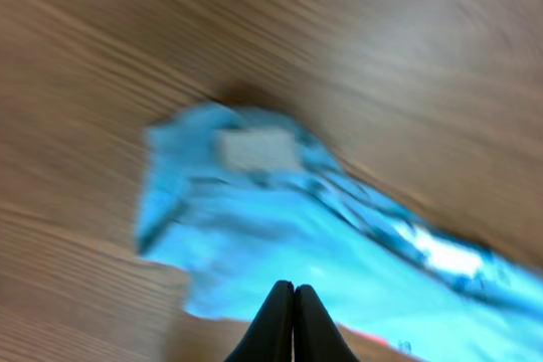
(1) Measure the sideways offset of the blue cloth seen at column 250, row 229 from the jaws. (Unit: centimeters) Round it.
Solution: 4 cm left
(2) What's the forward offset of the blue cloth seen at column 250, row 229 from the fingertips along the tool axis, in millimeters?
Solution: approximately 153 mm
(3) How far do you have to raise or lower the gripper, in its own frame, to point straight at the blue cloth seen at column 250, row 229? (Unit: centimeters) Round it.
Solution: 8 cm down
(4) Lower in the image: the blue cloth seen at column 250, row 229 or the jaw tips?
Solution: the jaw tips
